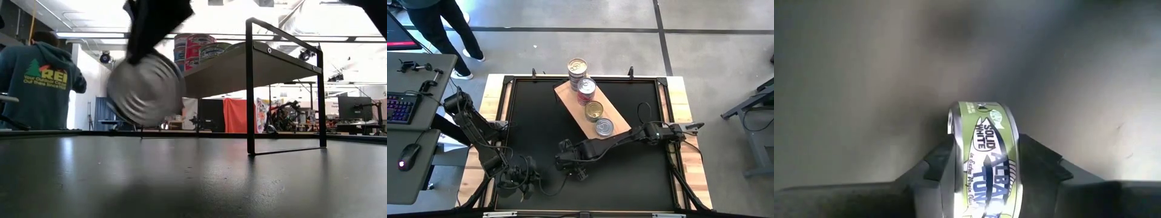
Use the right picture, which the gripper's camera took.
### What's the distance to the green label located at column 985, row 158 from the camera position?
8.9 cm

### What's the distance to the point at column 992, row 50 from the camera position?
20.9 cm

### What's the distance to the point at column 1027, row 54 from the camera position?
21.8 cm

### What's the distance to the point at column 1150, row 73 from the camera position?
25.9 cm

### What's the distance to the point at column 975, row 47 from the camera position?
20.5 cm

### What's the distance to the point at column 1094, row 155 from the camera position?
24.5 cm

